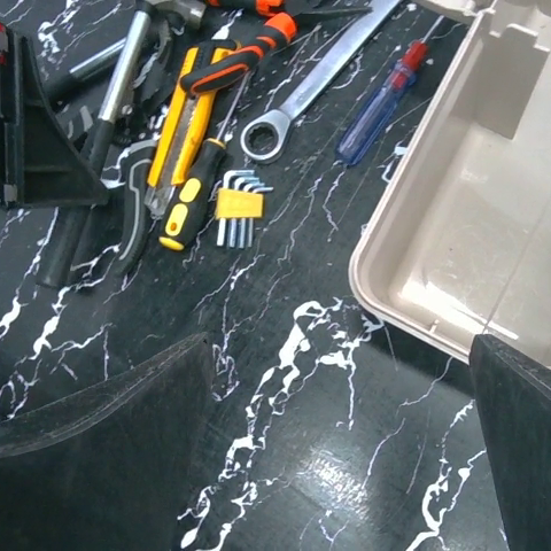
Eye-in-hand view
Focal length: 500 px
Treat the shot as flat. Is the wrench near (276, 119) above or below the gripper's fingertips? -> above
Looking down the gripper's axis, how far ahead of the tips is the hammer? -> approximately 16.3 centimeters
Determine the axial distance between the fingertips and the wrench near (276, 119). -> approximately 24.4 centimeters
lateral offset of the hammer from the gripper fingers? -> 20.3 centimeters left
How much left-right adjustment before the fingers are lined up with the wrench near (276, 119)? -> 4.7 centimeters left
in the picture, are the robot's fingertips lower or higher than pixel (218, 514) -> higher
